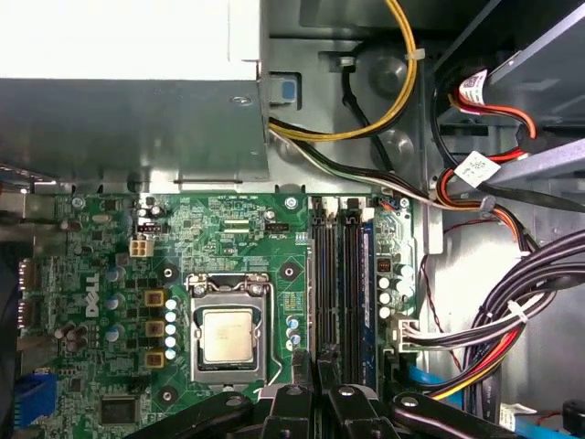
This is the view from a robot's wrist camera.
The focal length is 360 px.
What depth does the camera see the spot at (92, 423) at?
It's 21.7 centimetres away.

What depth does the camera see the spot at (84, 350) at?
It's 21.9 centimetres away.

What depth does the camera see the spot at (222, 259) at?
It's 22.6 centimetres away.

What depth does the camera see the spot at (543, 176) at?
It's 14.4 centimetres away.

